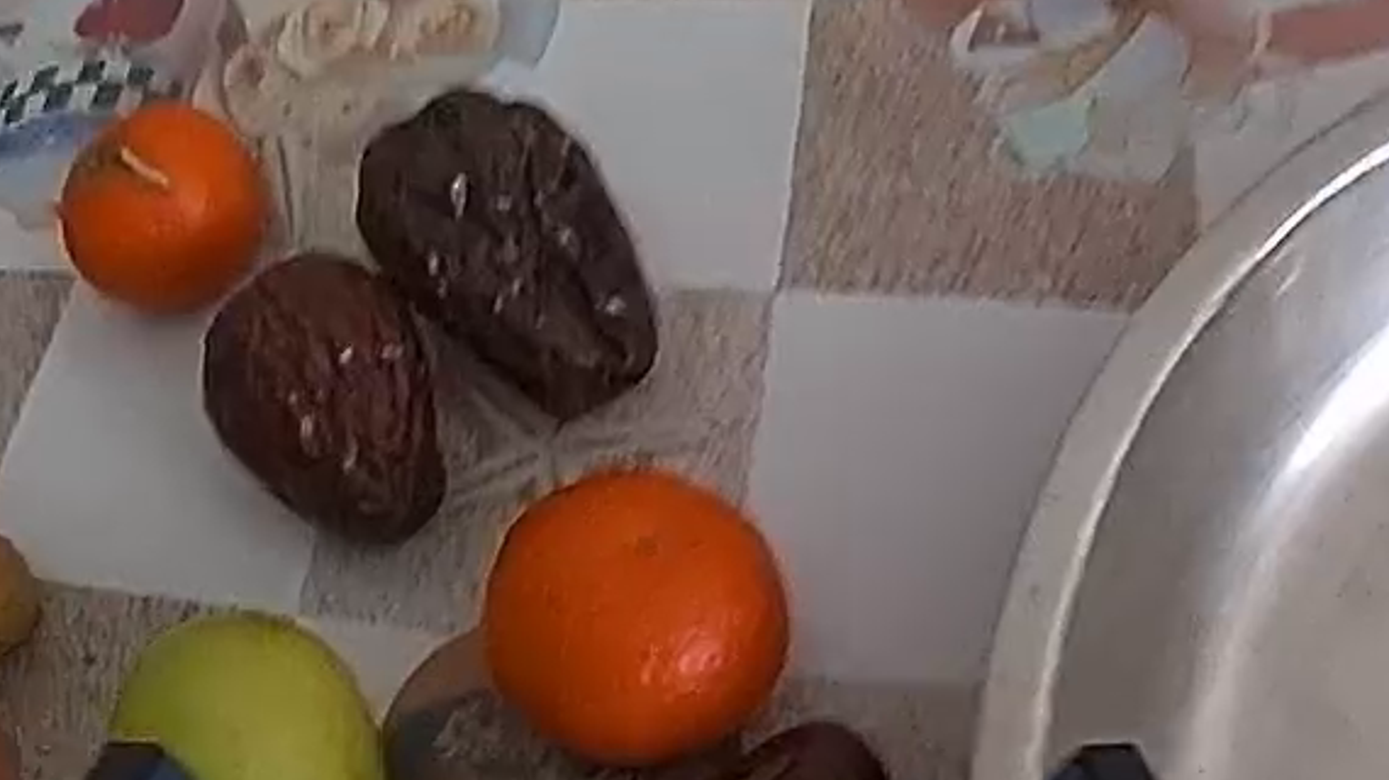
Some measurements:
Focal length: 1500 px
Question: How much is the width of the dark wrinkled fruit at <498, 230> in mm? Tell me briefly.
Answer: About 35 mm, judging by the image.

Question: Length of the dark wrinkled fruit at <498, 230> (longest side) in mm? Tell me briefly.
Answer: Looks like 54 mm.

